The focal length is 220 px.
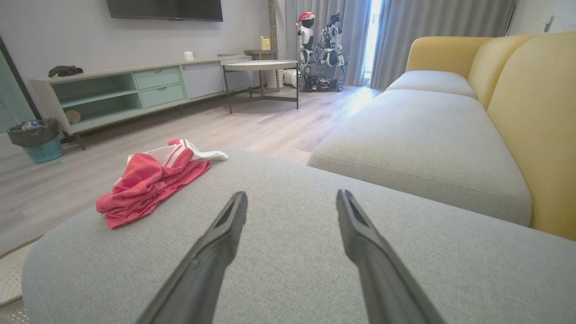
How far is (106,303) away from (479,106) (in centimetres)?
147.7

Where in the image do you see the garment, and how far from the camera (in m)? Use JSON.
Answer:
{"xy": [150, 179], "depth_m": 0.384}

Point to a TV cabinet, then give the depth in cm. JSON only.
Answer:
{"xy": [135, 92], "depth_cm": 181.5}

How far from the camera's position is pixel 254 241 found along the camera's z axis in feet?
1.032

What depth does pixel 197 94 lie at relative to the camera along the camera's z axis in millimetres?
2285

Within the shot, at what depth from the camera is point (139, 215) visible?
372mm

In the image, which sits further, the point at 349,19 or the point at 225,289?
the point at 349,19

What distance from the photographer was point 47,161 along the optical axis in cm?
149.8

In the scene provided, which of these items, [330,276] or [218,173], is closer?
[330,276]

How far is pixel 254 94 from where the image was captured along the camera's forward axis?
3.007m

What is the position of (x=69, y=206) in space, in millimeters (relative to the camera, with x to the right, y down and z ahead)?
(-1062, 129, 1030)

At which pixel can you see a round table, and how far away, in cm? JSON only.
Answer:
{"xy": [261, 67], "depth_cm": 202.5}

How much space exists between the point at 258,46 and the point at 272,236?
3.589 metres

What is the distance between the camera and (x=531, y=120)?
62.7 cm

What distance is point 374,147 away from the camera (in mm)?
641

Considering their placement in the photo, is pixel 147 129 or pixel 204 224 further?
pixel 147 129

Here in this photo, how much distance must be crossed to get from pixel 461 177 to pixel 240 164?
1.740ft

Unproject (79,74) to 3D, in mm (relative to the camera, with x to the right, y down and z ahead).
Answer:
(-1500, -758, 1512)

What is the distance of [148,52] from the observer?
82.46 inches

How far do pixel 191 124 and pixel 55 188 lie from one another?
1111 millimetres
